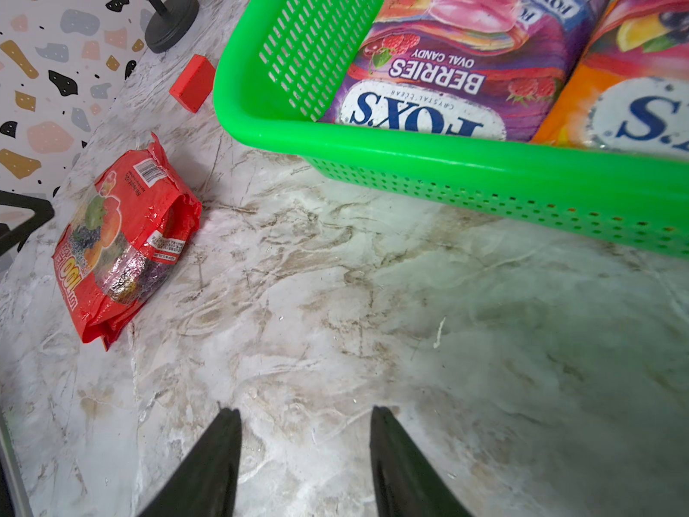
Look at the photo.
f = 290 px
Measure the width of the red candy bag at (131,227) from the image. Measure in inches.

approximately 6.4in

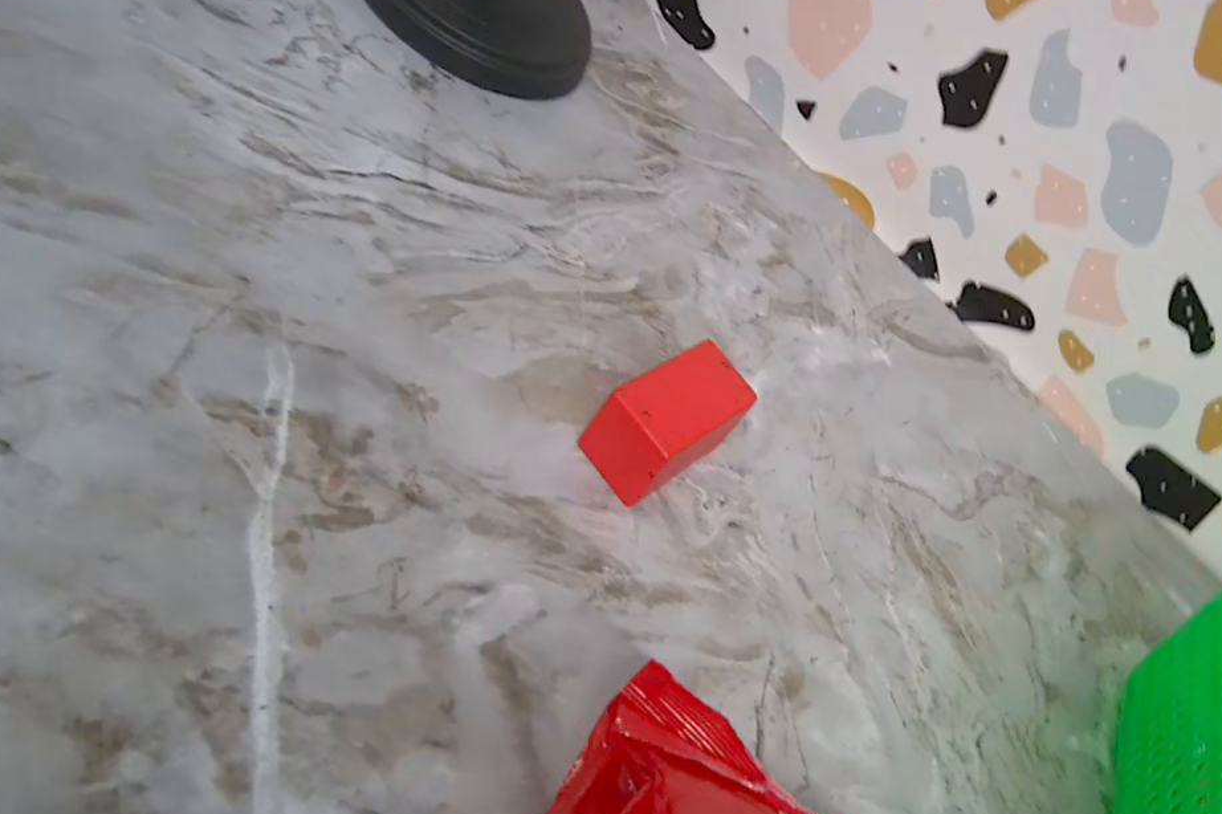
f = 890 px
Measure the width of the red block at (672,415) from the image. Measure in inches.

approximately 1.2in

